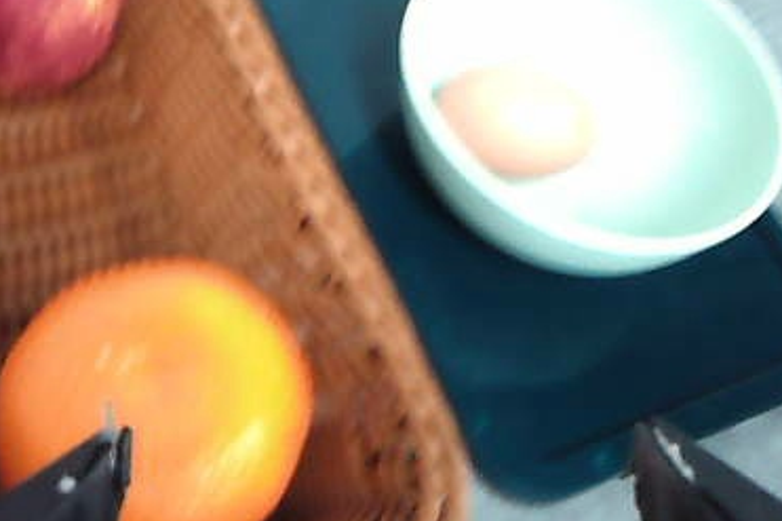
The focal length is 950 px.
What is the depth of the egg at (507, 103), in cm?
34.5
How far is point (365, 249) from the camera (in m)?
0.267
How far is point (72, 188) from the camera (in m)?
0.311
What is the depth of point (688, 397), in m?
0.337
